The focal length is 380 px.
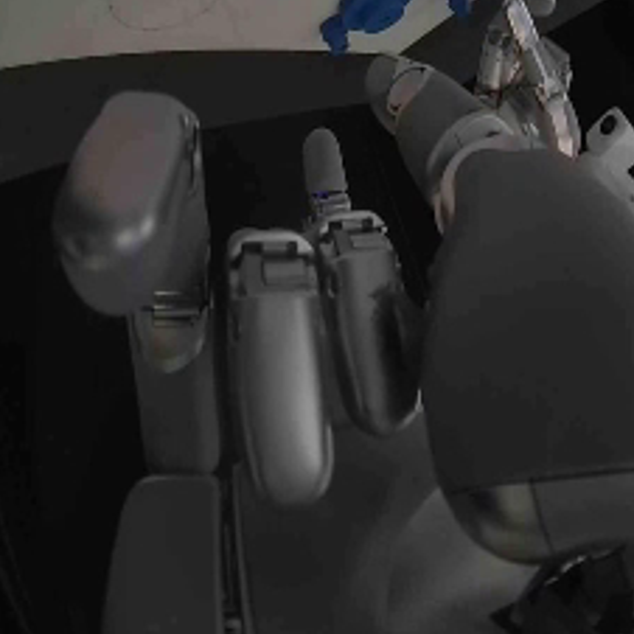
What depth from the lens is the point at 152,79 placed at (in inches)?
9.56

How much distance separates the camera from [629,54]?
2.727 feet

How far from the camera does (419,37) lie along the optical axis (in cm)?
36.1

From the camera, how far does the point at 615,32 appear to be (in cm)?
83.4

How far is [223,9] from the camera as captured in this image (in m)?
0.194

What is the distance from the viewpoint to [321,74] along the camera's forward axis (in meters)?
0.370

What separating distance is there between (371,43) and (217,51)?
16.9cm

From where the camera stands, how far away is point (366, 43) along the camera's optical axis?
325 millimetres

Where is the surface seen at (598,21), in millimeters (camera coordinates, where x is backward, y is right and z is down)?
(-855, 952, -796)

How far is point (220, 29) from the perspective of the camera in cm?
21.3

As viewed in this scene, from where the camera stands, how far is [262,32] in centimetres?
23.6

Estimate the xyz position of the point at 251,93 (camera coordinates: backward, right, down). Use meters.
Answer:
(-0.346, -0.072, -0.170)

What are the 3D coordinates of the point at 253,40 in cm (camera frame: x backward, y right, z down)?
(-24.4, -5.4, -15.5)

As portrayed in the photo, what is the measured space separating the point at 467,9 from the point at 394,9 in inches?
3.49
